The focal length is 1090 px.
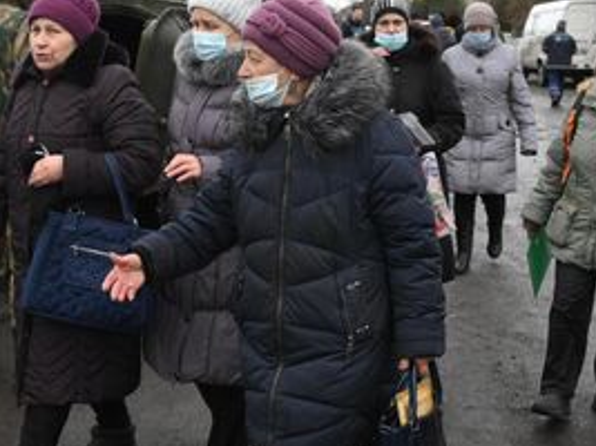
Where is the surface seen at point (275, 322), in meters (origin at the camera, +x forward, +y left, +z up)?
(2.82, 0.06, -0.25)

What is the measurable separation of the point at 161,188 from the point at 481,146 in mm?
3587

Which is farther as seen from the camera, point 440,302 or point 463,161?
point 463,161

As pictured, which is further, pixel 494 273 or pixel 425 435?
pixel 494 273

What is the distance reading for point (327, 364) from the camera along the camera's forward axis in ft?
9.13

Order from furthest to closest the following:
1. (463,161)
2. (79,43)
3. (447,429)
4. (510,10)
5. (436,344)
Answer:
(510,10), (463,161), (447,429), (79,43), (436,344)

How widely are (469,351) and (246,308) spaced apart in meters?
2.83

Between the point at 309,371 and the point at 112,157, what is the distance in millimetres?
1069

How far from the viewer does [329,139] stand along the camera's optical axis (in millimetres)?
2724

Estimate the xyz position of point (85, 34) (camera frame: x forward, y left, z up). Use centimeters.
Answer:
(349, 69, 62)

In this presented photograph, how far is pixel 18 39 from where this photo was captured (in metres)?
4.79

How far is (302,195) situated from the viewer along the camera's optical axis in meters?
2.78

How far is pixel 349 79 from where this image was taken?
2779 millimetres

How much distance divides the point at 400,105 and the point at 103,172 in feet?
9.91

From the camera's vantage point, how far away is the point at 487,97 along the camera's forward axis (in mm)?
6944

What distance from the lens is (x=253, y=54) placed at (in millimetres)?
2874

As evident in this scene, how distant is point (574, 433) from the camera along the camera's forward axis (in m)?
4.47

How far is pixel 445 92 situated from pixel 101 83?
3033 mm

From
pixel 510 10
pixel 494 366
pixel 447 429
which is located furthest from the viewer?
pixel 510 10

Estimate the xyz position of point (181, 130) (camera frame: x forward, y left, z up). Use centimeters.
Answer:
(369, 40, 32)

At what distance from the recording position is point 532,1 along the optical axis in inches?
1955

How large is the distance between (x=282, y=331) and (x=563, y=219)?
2074mm

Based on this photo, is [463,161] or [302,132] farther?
[463,161]
